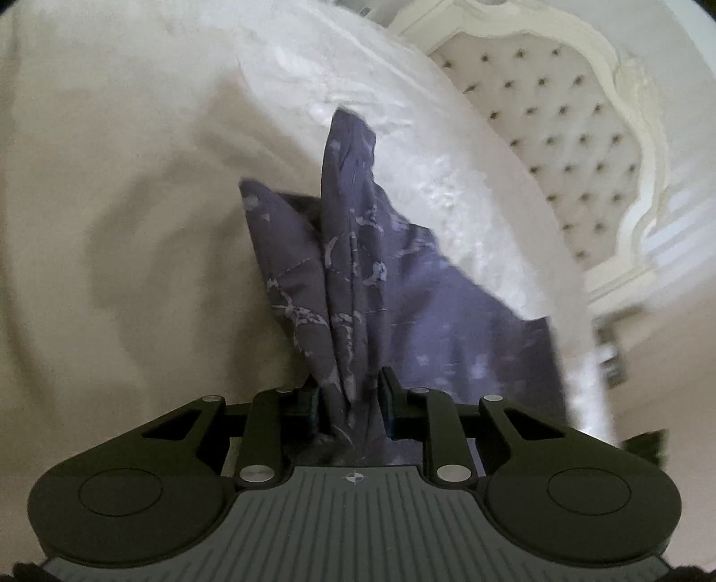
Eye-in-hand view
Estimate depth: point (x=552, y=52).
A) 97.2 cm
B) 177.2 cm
A) 97.2 cm
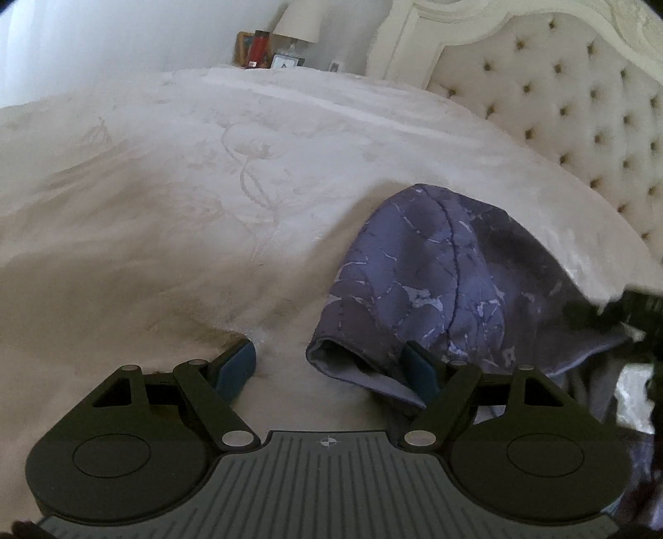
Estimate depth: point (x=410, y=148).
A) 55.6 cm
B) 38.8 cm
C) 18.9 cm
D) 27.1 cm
B) 38.8 cm
